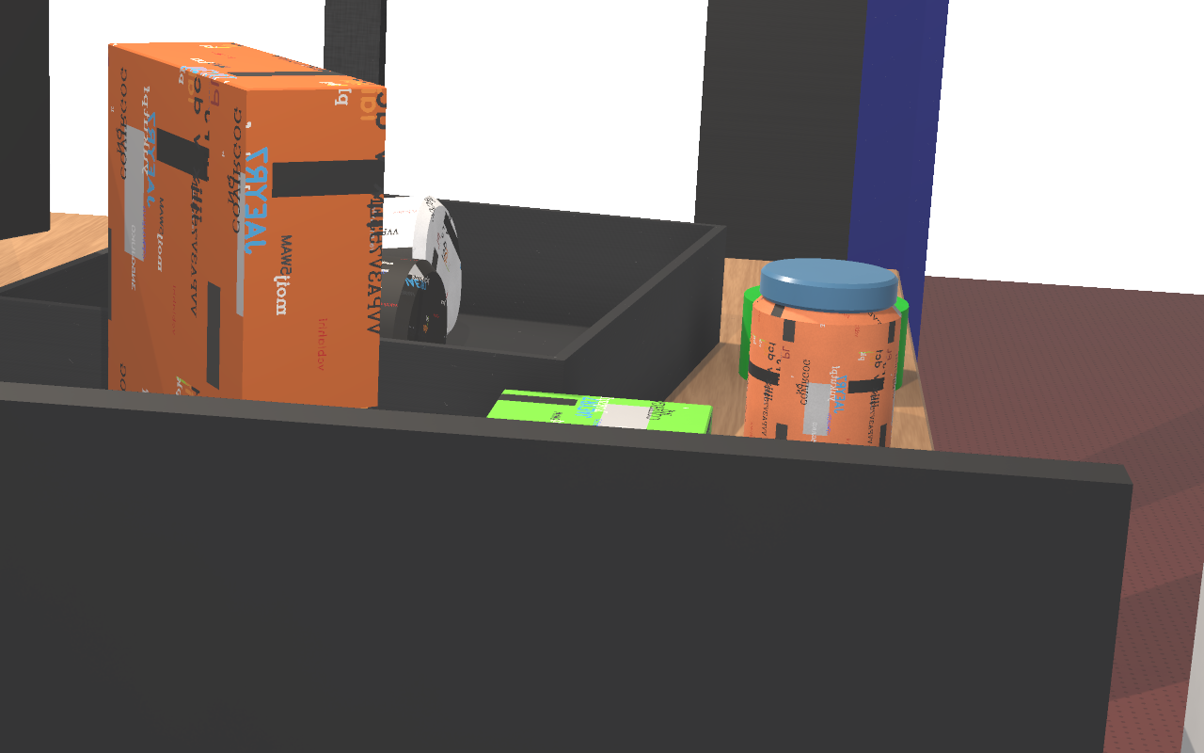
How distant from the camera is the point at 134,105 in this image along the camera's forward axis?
0.999m

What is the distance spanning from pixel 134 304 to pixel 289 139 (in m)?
0.161

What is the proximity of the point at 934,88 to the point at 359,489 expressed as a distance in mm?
2520

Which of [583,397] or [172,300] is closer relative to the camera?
[172,300]

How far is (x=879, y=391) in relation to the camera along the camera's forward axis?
1151 mm

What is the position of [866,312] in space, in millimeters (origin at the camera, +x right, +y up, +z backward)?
(133, 32, -1140)

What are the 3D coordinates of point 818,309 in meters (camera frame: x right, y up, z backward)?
(0.108, 0.034, -1.135)

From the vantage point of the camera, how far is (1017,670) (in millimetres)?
636

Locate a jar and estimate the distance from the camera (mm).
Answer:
(823,353), 1136 mm

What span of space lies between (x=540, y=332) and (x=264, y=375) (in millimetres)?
522

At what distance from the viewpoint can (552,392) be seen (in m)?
1.054

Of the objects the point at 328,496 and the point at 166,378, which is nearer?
the point at 328,496

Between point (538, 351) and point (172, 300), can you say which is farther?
point (538, 351)

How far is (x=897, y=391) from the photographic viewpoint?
4.404 ft

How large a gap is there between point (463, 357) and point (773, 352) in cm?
17.5

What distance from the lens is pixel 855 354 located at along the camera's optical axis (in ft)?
3.733

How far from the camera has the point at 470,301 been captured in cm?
147.3

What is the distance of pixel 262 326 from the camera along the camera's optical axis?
91.3 cm
